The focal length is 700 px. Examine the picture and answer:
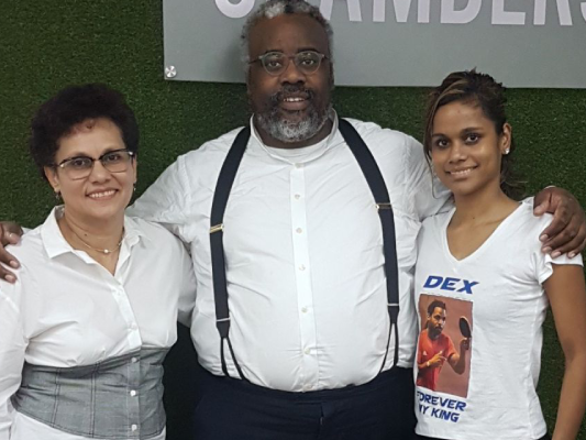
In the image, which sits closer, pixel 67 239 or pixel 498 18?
pixel 67 239

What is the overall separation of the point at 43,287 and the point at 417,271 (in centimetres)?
79

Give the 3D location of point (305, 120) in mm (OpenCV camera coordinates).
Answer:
(29, -238, 1671)

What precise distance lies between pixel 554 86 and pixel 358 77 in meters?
0.56

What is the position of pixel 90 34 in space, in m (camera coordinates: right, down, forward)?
(-0.56, -0.51, 1.93)

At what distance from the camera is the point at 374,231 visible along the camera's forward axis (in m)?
1.62

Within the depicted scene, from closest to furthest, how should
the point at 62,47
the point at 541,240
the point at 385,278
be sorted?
the point at 541,240 → the point at 385,278 → the point at 62,47

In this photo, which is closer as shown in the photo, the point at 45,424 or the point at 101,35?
the point at 45,424

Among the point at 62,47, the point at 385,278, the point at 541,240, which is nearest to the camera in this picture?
the point at 541,240

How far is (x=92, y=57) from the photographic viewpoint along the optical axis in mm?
1944

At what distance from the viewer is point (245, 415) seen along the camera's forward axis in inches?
63.0

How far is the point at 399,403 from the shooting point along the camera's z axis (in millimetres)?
1624

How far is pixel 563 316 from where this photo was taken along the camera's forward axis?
1.36m

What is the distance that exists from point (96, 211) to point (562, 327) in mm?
954

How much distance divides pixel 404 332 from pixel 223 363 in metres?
0.42

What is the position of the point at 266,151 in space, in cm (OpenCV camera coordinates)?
(-6, -17, 172)

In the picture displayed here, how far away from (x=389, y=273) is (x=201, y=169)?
52 centimetres

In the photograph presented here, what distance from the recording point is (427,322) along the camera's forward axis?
148 centimetres

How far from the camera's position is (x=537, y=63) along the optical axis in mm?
1964

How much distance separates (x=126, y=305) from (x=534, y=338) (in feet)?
2.72

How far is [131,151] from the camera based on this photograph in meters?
1.47

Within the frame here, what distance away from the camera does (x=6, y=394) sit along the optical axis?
1384 mm

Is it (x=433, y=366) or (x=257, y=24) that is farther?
(x=257, y=24)
